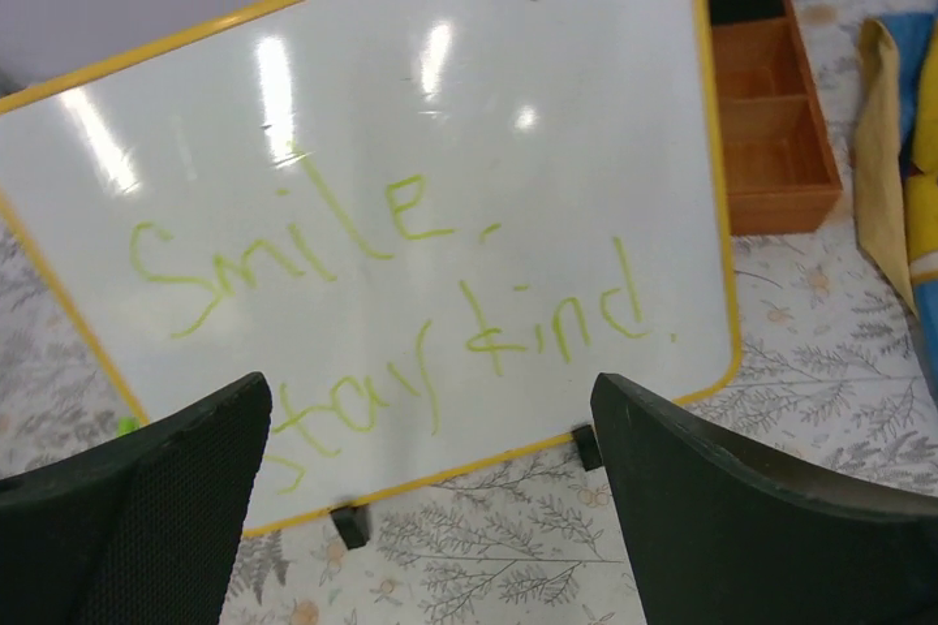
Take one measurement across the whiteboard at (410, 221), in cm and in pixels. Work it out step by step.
Real size: about 34.3 cm
Opposite edges: (76, 325), (712, 129)
Size in the image = sqrt((712 - 76)^2 + (325 - 129)^2) = 666 px
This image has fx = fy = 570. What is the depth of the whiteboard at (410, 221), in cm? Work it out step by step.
Depth = focal length * real size / size in the image = 570 * 34.3 / 666 = 29.4 cm
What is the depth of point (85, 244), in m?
0.279
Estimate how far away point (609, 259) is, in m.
0.304
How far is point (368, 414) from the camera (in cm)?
33.3
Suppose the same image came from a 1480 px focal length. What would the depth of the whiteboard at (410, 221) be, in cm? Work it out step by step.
Depth = focal length * real size / size in the image = 1480 * 34.3 / 666 = 76.2 cm
